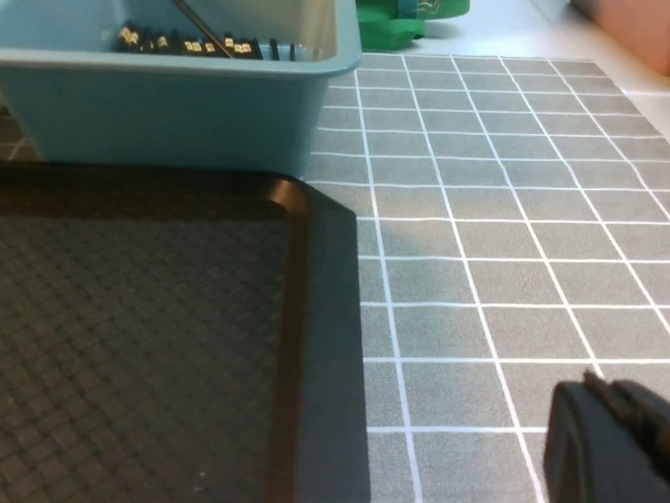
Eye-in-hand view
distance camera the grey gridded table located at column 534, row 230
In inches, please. I'd say 15.9 inches.
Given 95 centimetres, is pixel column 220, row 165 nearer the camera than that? yes
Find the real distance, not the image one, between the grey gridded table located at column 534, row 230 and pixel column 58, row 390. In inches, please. ~11.3 inches
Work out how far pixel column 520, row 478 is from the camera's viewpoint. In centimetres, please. Maybe 26.1 centimetres.
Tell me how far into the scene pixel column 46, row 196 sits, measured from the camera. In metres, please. Estimated at 0.400 metres.
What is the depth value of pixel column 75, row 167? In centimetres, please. Pixel column 75, row 167 sits about 40.7 centimetres away.
